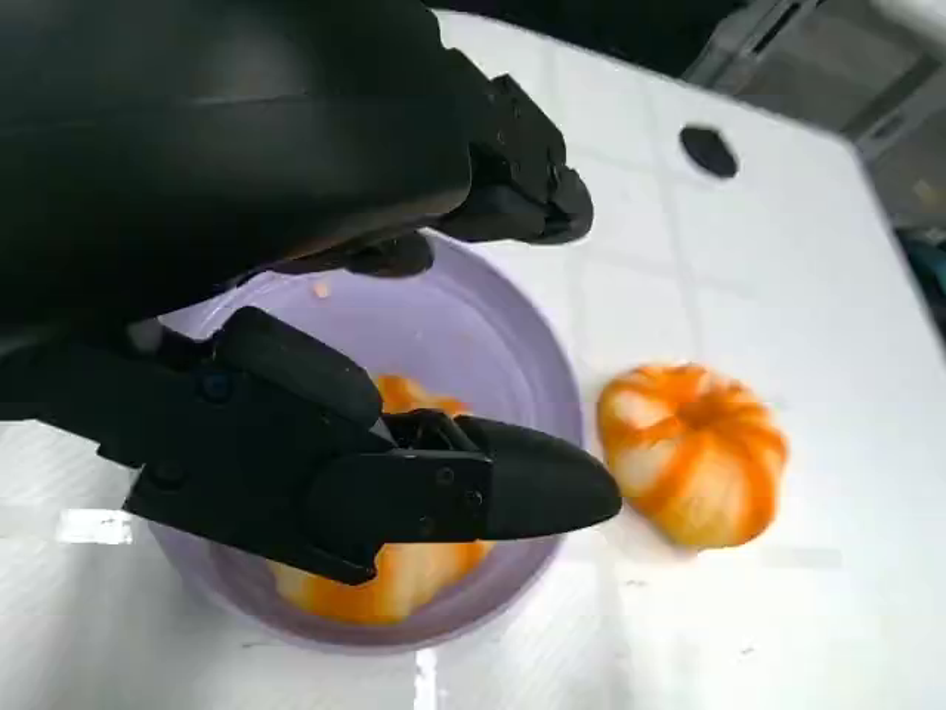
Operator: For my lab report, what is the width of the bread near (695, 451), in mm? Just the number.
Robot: 95
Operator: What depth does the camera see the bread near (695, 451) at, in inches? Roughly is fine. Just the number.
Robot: 11
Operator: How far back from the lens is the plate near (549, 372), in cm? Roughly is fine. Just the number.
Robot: 30
